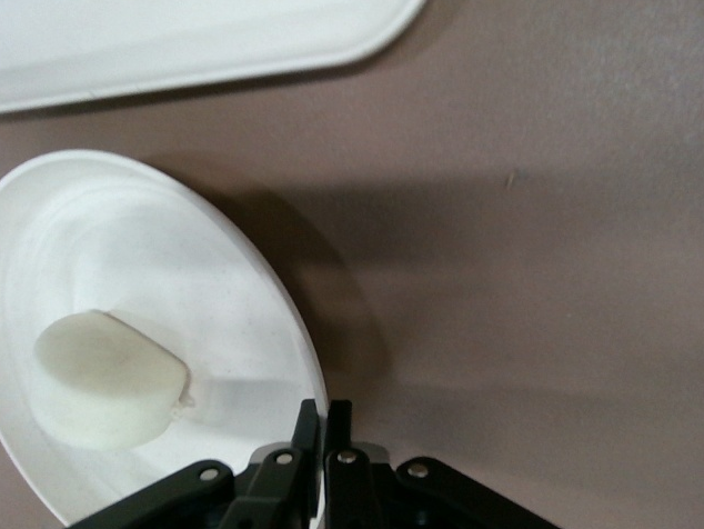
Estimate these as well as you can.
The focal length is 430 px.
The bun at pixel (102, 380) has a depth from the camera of 0.177m.
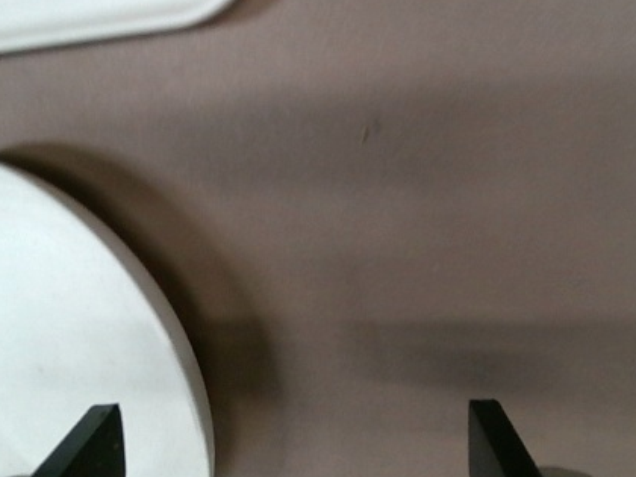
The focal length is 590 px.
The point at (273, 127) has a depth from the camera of 0.181m.
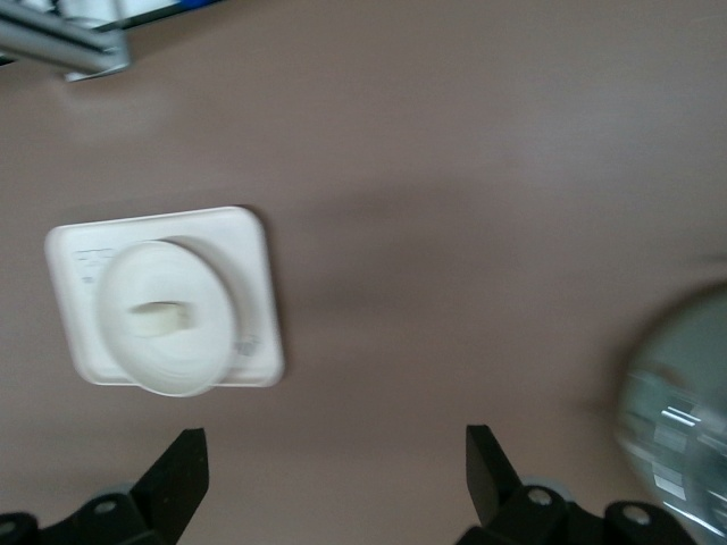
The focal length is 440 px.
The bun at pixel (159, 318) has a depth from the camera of 0.551m.
